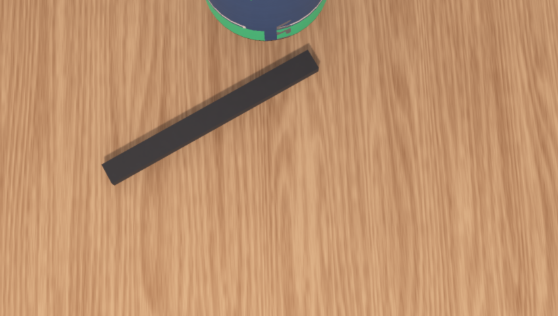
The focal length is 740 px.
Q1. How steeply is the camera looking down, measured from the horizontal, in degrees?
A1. 80

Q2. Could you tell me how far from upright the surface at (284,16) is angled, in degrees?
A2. 0

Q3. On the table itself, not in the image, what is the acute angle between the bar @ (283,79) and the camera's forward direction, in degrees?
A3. 63

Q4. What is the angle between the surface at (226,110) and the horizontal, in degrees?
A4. 0

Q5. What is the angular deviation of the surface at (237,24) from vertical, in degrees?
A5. 0

